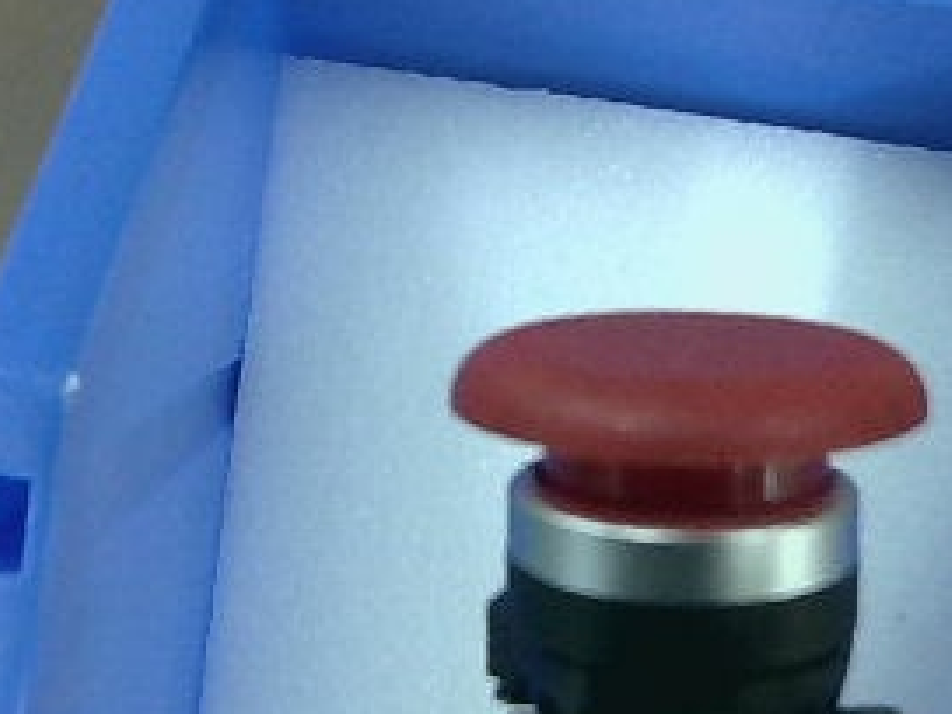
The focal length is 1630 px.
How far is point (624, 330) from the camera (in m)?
0.151
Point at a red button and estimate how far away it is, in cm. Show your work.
Pixel: (663, 411)
Edge pixels: (467, 416), (922, 416)
Span in the image = 922 - 467 = 455 px
Physical span ≈ 4.0 cm
Distance from the camera = focal length * physical span / span in the image = 1630 * 4.0 / 455 = 14.3 cm
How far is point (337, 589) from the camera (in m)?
0.284
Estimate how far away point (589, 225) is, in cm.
28.1
